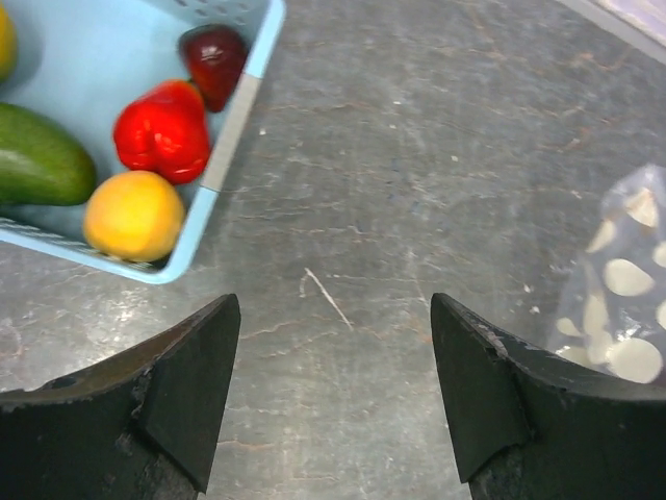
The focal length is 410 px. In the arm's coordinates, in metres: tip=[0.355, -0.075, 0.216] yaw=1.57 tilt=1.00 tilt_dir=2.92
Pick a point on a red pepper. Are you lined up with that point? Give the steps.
Red pepper: pixel (160, 134)
Going straight down, the gripper lands at: (256, 292)
Offset right in the image ≈ -0.072 m
Offset up in the image ≈ 0.104 m
Image right, in the arm's axes = (cos(yaw), sin(yaw)) = (cos(1.57), sin(1.57)) = (0.001, 1.000)
Image up, in the arm's axes = (-sin(yaw), cos(yaw)) = (-1.000, 0.001)
Move = offset right × image right + offset up × image up = -0.072 × (0.001, 1.000) + 0.104 × (-1.000, 0.001) = (-0.104, -0.072) m
New position = tip + move = (0.355, -0.075) + (-0.104, -0.072) = (0.251, -0.147) m
Length of the move = √((-0.104)² + (-0.072)²) = 0.126 m
Lined up (within 0.02 m)? 0.126 ≥ 0.02, so no
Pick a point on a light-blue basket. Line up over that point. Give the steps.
Light-blue basket: pixel (91, 56)
Going straight down, the gripper lands at: (256, 292)
Offset right in the image ≈ -0.127 m
Offset up in the image ≈ 0.177 m
Image right, in the arm's axes = (cos(yaw), sin(yaw)) = (cos(1.57), sin(1.57)) = (0.001, 1.000)
Image up, in the arm's axes = (-sin(yaw), cos(yaw)) = (-1.000, 0.001)
Move = offset right × image right + offset up × image up = -0.127 × (0.001, 1.000) + 0.177 × (-1.000, 0.001) = (-0.177, -0.127) m
New position = tip + move = (0.355, -0.075) + (-0.177, -0.127) = (0.178, -0.202) m
Length of the move = √((-0.177)² + (-0.127)²) = 0.218 m
Lined up before moving (within 0.02 m)? 0.218 ≥ 0.02, so no
